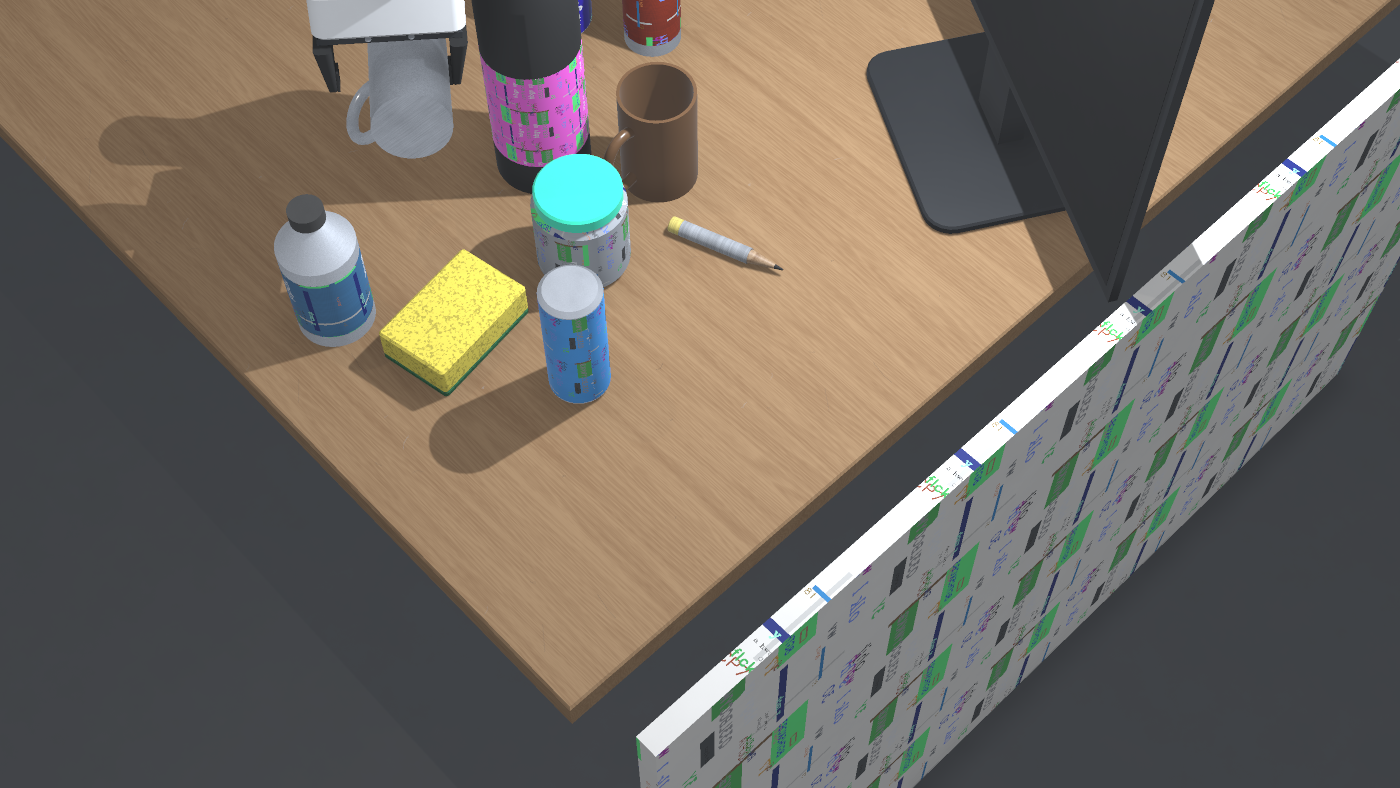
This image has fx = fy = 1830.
Question: Camera-to-monitor @ (1071, 103) range in feet? No need to be exact. Digits only.
Answer: 5

Question: What's the range from the camera to the jar @ (581, 216) in feet? No need to be exact. Digits only.
Answer: 5

Question: Need depth of the bottle @ (324, 273) from the camera. (in feet) No need to be exact. Digits only.
Answer: 5

Question: What depth would a depth sensor at the camera report for the can @ (574, 333) in feet? No need to be exact. Digits only.
Answer: 5

Question: Which is nearer to the camera, would you say: the spot at (795, 148) or the spot at (1186, 58)?
Answer: spot at (1186, 58)

